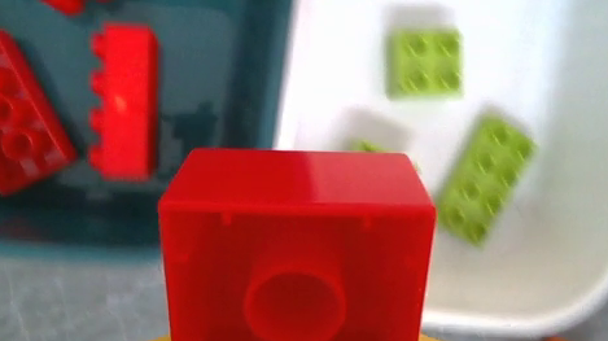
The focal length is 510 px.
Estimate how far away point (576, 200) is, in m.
0.25
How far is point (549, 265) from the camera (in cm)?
24.5
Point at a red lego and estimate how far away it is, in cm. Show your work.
Location: (296, 301)
Edges: (170, 315), (419, 315)
Apparent span = 419 − 170 = 249 px
Real span ≈ 2.9 cm
Depth = focal length × real span / apparent span = 510 × 2.9 / 249 = 5.9 cm
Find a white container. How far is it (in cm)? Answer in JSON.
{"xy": [604, 249], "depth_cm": 22.4}
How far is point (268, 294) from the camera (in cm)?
5.9
